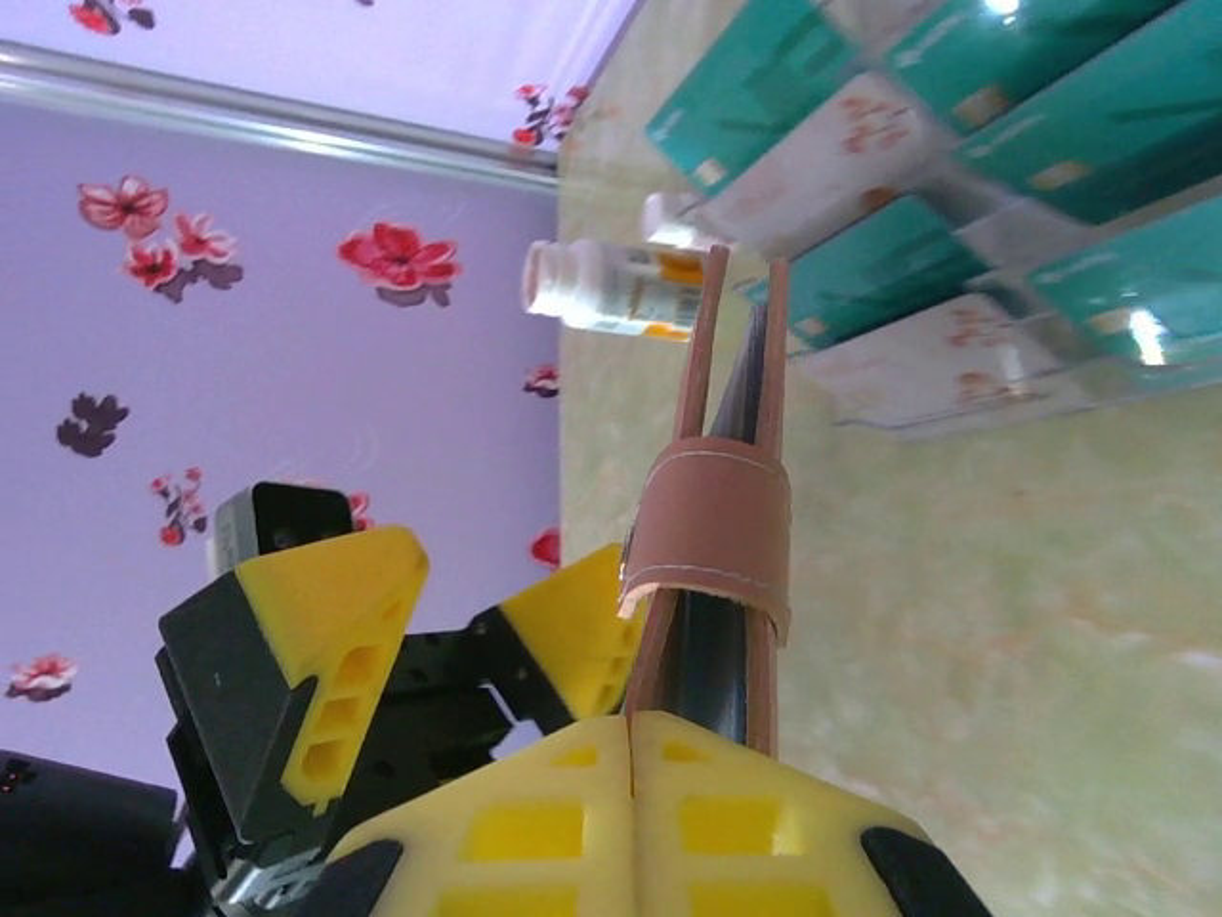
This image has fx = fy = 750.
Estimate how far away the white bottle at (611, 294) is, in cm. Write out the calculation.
True size ~ 5.0 cm
Edge pixels: (610, 332), (614, 242)
Size in pixels = sqrt((614 - 610)**2 + (332 - 242)**2) = 90 px
Depth = focal length * true size / size in pixels = 750 * 5.0 / 90 = 41.7 cm
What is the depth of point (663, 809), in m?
0.068
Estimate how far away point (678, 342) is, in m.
0.485
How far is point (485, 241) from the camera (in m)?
0.792
